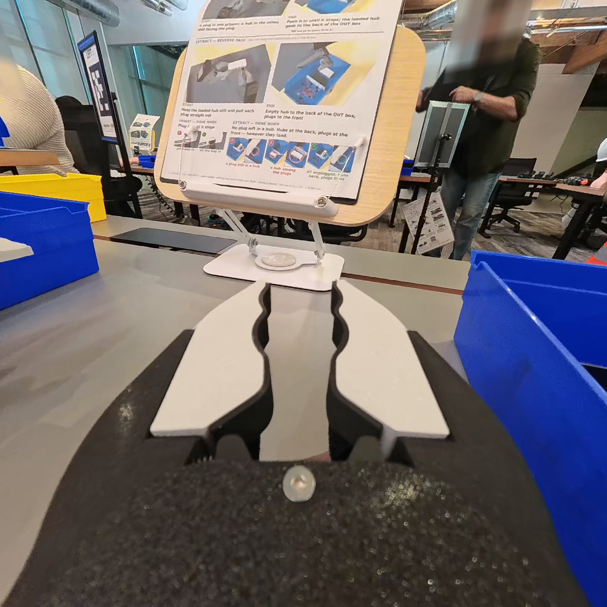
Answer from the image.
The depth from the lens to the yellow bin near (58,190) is 55.7 cm.
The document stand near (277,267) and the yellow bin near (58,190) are 52.7 cm apart.
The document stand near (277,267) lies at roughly 44.4 cm from the camera.
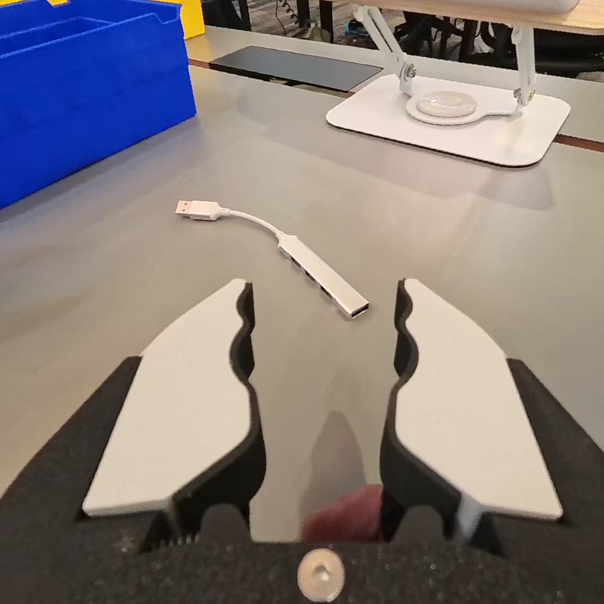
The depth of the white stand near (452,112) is 38.9 cm.
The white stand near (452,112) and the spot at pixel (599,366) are 30.3 cm apart.
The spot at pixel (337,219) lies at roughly 30.3 cm from the camera.
